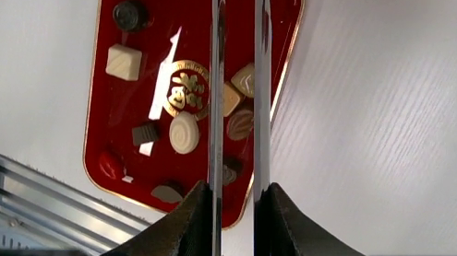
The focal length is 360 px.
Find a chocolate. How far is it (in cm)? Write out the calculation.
Location: (240, 123)
Edge pixels: (240, 110), (240, 139)
Apparent size = 139 - 110 = 29 px
True size: about 2.6 cm
Depth = focal length * true size / apparent size = 360 * 2.6 / 29 = 32.3 cm
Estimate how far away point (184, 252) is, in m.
0.08
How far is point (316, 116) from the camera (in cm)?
30.9
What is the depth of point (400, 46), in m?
0.28
